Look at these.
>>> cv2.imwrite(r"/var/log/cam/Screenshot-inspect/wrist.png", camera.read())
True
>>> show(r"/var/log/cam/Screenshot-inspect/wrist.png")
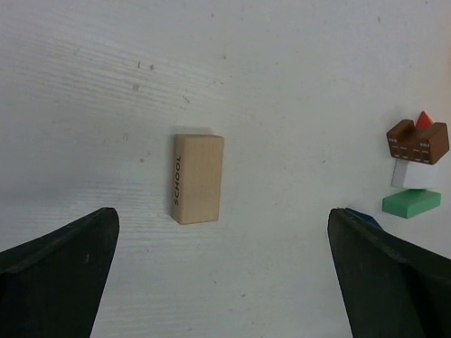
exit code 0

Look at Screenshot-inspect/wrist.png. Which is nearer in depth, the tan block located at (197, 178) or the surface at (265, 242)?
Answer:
The tan block located at (197, 178).
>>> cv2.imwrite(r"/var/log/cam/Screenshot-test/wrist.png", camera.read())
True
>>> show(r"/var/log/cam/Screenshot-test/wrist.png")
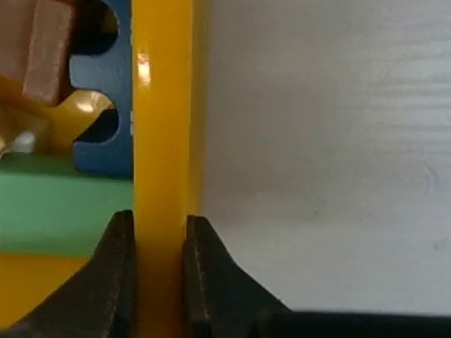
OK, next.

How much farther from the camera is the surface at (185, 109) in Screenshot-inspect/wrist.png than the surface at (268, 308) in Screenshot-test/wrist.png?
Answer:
5.7 inches.
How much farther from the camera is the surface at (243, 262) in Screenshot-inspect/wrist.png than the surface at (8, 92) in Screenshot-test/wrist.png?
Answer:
3.7 inches.
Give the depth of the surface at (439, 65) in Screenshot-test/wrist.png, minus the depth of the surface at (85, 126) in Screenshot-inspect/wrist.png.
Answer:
-1.4 inches.
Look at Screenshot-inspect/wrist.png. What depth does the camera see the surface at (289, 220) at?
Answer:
11.8 inches.
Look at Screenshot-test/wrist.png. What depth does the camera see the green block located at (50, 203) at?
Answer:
7.2 inches.
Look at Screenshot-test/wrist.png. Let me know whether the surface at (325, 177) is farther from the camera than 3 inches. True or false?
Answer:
True.
